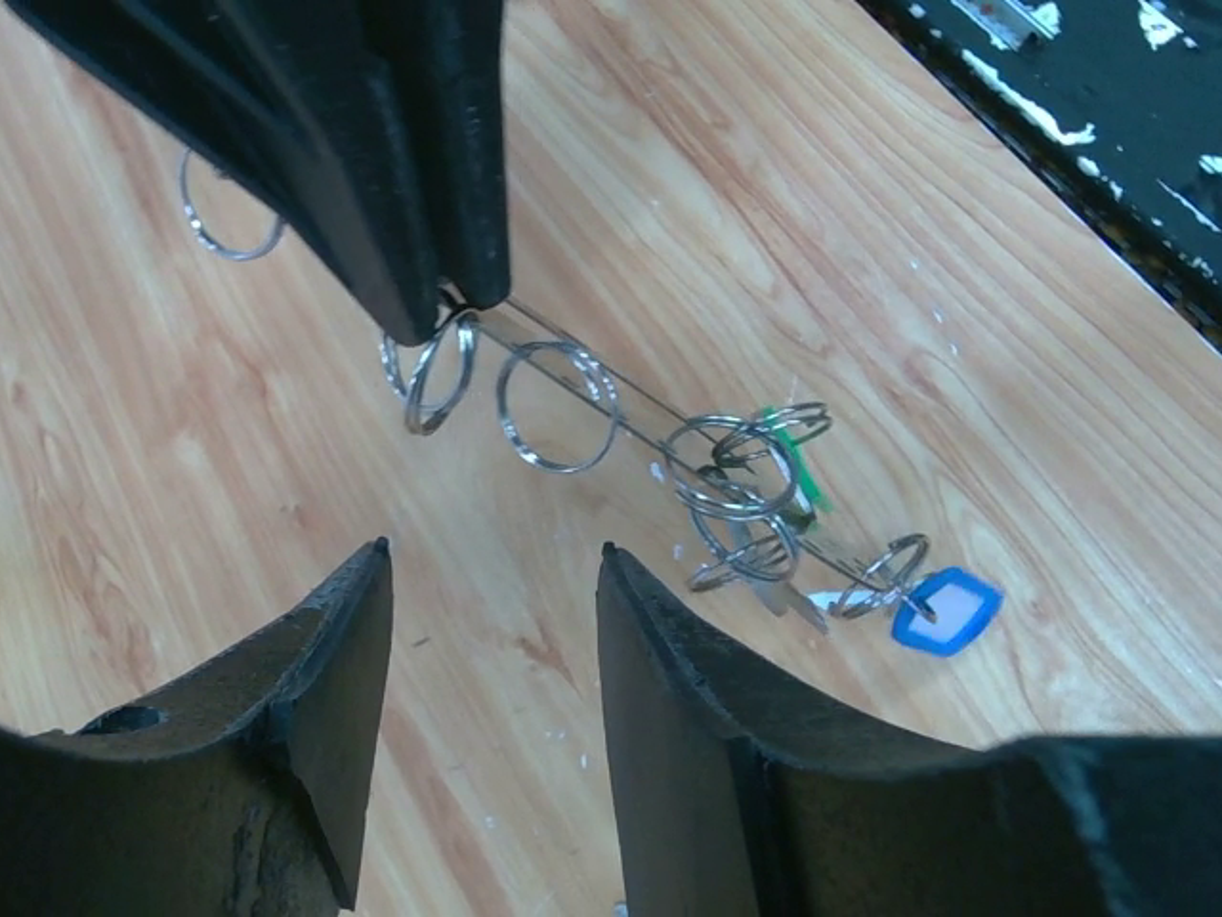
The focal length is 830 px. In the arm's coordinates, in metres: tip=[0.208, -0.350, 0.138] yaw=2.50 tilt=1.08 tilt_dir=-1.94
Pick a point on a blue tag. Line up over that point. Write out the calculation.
Blue tag: at (951, 593)
Going straight down, the gripper lands at: (675, 569)
Offset right in the image ≈ 0.077 m
Offset up in the image ≈ -0.006 m
Image right, in the arm's axes = (cos(yaw), sin(yaw)) = (cos(2.50), sin(2.50)) = (-0.801, 0.598)
Image up, in the arm's axes = (-sin(yaw), cos(yaw)) = (-0.598, -0.801)
Move = offset right × image right + offset up × image up = 0.077 × (-0.801, 0.598) + (-0.006) × (-0.598, -0.801) = (-0.058, 0.051) m
Goal = tip + move = (0.208, -0.350) + (-0.058, 0.051) = (0.150, -0.299) m
Length of the move = √((-0.058)² + 0.051²) = 0.077 m
Lined up before the move (within 0.02 m)? 0.077 ≥ 0.02, so no
